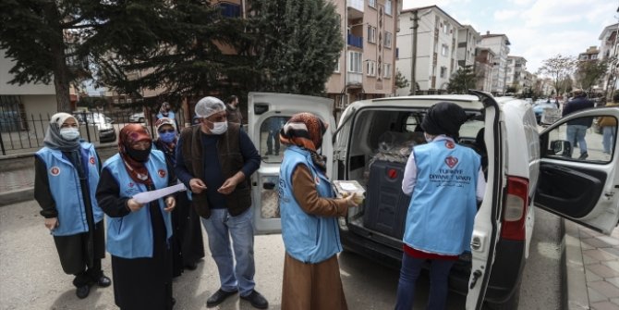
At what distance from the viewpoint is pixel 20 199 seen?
580 centimetres

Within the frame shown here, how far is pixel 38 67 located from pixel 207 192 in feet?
29.2

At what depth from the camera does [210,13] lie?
1116 cm

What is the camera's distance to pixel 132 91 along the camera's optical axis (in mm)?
11070

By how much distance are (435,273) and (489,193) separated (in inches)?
26.5

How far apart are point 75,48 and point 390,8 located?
88.0 ft

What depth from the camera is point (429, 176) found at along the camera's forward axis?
2.06 meters

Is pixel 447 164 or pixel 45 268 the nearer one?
pixel 447 164

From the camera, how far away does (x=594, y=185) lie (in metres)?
3.17

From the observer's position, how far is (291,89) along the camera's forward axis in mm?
13242

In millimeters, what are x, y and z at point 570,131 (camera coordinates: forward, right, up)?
(5258, 4391, 389)

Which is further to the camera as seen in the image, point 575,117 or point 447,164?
point 575,117

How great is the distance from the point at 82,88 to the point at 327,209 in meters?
16.0

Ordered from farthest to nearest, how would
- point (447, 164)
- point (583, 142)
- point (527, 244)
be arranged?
point (583, 142) → point (527, 244) → point (447, 164)

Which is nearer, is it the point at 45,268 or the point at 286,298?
the point at 286,298

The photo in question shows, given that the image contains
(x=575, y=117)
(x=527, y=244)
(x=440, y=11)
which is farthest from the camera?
(x=440, y=11)

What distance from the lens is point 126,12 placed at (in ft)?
23.7

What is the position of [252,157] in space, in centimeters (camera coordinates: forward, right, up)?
(267, -49, -2)

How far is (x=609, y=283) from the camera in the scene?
2.95 metres

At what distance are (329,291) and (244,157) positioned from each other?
1.26m

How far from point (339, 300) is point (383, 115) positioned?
261 cm

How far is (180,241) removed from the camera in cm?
312

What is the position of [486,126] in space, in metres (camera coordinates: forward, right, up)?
(2.02, 1.15, 0.19)
